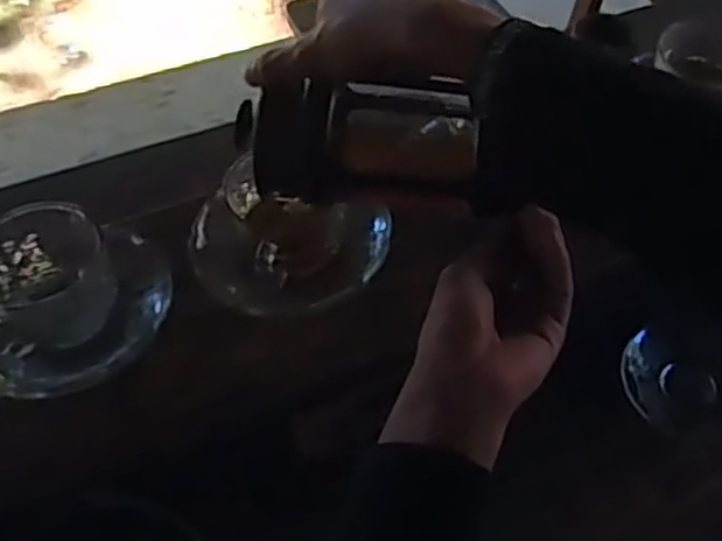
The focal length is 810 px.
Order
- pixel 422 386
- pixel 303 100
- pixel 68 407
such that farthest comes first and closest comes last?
pixel 68 407 → pixel 303 100 → pixel 422 386

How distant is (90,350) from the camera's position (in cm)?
57.9

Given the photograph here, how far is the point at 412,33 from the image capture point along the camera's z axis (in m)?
0.386

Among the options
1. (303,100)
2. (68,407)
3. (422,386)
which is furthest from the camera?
(68,407)

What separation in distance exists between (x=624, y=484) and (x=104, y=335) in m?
0.390

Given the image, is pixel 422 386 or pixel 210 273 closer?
pixel 422 386

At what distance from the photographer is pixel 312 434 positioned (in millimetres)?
612

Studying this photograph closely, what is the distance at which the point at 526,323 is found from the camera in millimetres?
457

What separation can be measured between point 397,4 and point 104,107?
2031 millimetres

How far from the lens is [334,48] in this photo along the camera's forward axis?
1.368 ft

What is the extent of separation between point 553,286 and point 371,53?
169 mm

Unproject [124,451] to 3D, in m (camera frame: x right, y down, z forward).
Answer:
(-0.154, 0.120, 0.582)

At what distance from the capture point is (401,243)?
1.959 feet

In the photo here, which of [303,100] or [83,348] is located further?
[83,348]

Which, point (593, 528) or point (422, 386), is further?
point (593, 528)

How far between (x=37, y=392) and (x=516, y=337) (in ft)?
1.002

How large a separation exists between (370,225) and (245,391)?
0.146 meters

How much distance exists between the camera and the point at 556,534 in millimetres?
608

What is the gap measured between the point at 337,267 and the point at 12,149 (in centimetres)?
188.6

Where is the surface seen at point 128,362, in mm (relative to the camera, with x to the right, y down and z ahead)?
(-150, 59, 573)

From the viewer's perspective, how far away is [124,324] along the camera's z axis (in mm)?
584

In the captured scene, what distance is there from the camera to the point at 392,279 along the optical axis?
60.1cm

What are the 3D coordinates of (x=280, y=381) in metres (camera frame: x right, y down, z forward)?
(-0.054, 0.079, 0.601)
